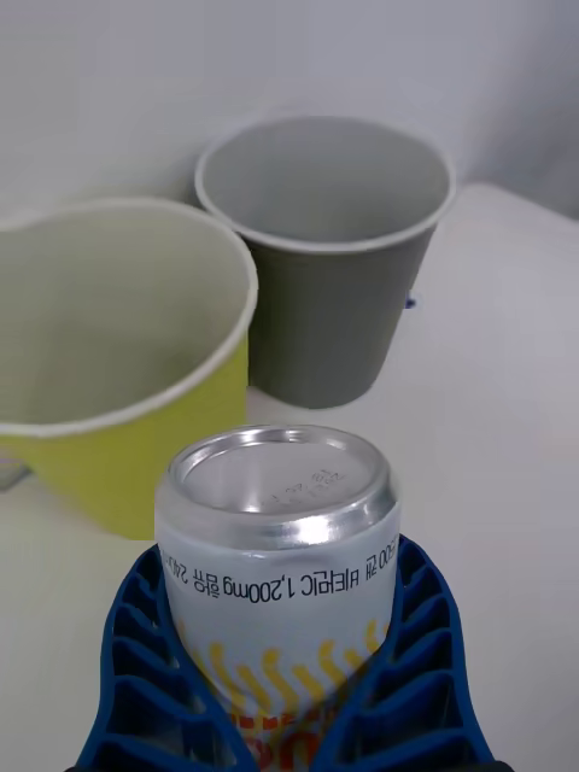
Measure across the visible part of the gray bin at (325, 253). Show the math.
True span: about 18.3 cm
Edge pixels: (204, 208), (408, 294)
Apparent span = sqrt((408 - 204)^2 + (294 - 208)^2) = 221 px
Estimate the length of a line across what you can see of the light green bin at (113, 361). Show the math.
True span: about 28.4 cm
Edge pixels: (129, 199), (129, 538)
Apparent span = 538 - 199 = 339 px
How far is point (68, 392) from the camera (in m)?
0.43
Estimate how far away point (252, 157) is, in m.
0.44
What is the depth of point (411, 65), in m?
0.51
